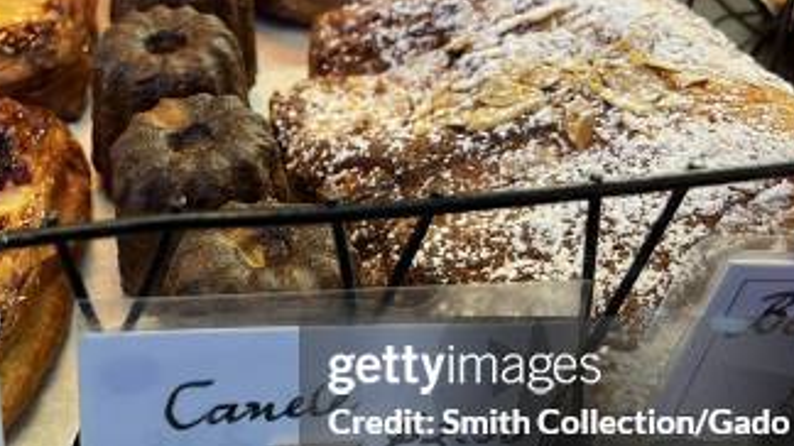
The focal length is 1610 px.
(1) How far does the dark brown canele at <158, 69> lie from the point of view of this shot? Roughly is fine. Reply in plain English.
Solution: About 42 cm.
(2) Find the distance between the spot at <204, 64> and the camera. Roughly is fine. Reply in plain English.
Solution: About 42 cm.
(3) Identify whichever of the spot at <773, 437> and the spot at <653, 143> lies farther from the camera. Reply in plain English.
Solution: The farther one is the spot at <653, 143>.
